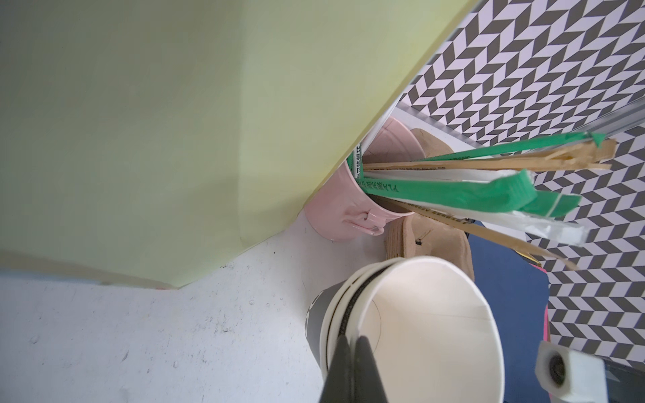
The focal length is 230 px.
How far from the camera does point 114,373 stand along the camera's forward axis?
0.563 ft

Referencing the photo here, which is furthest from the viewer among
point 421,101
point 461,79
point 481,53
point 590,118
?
point 590,118

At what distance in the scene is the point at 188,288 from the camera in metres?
0.205

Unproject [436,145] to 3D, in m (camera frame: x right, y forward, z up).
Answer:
(0.128, 0.321, 0.101)

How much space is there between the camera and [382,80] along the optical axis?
69 millimetres

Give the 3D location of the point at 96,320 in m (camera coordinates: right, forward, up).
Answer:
(-0.194, 0.174, -0.072)

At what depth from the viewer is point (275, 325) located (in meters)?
0.232

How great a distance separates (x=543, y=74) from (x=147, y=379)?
0.639 m

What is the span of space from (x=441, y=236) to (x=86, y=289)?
356 millimetres

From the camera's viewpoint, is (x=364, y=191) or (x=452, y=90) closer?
(x=364, y=191)

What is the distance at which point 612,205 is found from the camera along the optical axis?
18.15 inches

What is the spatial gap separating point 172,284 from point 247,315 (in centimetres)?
8.4

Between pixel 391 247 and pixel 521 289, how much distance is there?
0.792ft

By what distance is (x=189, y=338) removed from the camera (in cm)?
19.7

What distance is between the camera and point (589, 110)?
445 mm

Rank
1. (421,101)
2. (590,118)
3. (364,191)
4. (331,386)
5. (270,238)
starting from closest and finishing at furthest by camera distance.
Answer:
(331,386)
(364,191)
(270,238)
(421,101)
(590,118)

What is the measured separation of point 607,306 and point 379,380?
25.37 inches

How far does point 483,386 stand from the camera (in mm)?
119

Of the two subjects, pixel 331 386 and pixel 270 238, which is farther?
pixel 270 238

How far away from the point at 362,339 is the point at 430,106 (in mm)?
471

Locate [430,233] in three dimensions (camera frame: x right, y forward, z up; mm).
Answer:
(113, 301, -16)

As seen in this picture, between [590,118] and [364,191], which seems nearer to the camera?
[364,191]

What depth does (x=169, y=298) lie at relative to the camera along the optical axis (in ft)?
0.647
